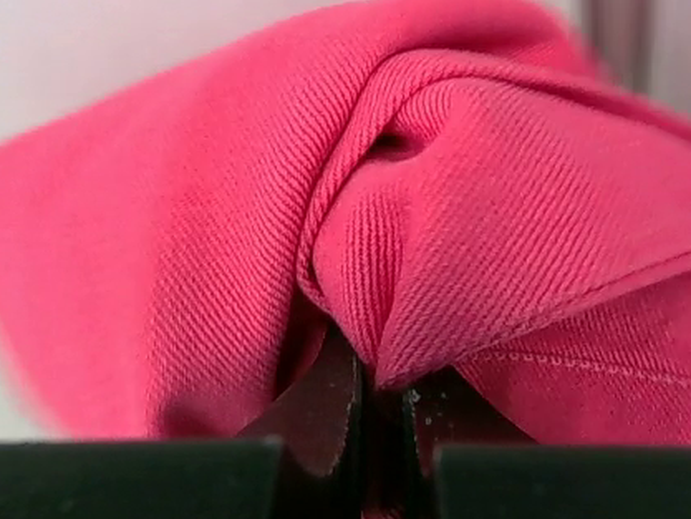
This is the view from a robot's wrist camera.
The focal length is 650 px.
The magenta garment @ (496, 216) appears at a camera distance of 10.5 cm.
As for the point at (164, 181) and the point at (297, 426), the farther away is the point at (164, 181).
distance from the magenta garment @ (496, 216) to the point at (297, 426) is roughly 4.6 cm
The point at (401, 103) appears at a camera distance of 11.8 cm.
